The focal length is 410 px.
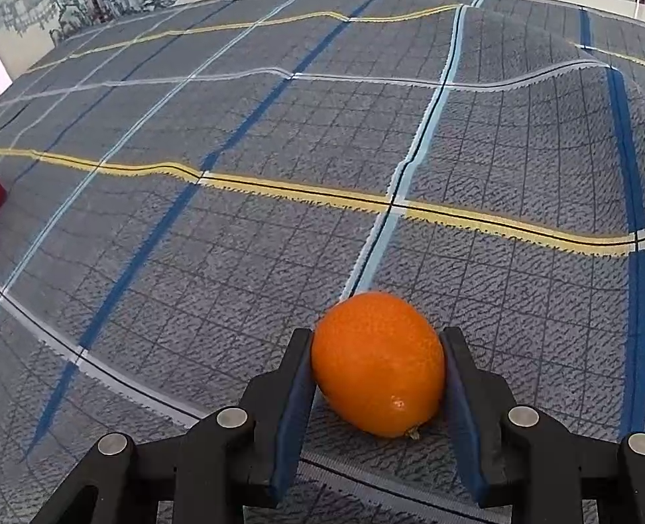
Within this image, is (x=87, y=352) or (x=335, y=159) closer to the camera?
(x=87, y=352)

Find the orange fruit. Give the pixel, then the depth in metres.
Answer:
(380, 364), 0.098 metres

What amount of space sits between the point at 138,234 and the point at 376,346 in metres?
0.146

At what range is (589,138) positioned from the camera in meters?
0.160

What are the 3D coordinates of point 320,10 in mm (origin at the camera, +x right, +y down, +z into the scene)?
(-9, -245, 347)

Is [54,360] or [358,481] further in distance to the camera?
[54,360]

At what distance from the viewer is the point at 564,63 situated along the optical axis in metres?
0.183

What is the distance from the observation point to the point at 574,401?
10.6 cm

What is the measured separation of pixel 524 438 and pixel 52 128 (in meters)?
0.431

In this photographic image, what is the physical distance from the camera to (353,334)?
10.5 centimetres

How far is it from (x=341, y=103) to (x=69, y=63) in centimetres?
51.2

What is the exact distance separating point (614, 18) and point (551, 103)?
0.738ft

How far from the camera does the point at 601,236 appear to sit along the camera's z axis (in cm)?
13.7

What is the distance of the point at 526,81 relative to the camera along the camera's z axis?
19.8 centimetres

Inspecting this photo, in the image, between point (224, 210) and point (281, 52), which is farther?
point (281, 52)

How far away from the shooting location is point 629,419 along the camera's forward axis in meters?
0.096

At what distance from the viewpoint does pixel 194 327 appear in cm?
15.4

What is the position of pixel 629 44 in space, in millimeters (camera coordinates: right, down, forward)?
(248, -179, 230)
